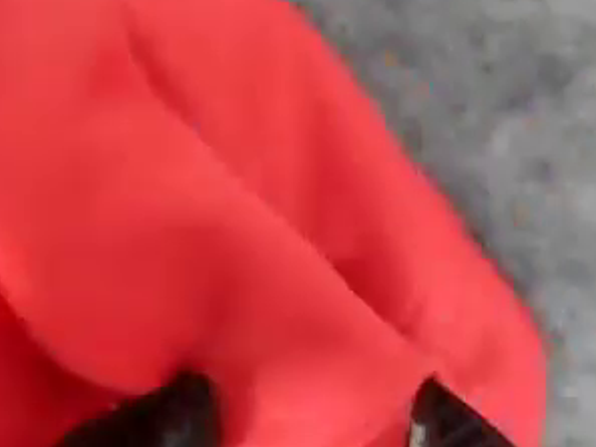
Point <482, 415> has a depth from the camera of 13.1 centimetres.
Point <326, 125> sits 11.6 centimetres from the camera.
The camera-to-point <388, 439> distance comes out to 13.2 centimetres.
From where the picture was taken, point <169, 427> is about 11.7 centimetres away.
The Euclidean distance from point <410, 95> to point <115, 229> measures 4.3 centimetres.
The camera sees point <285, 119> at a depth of 11.6 centimetres.
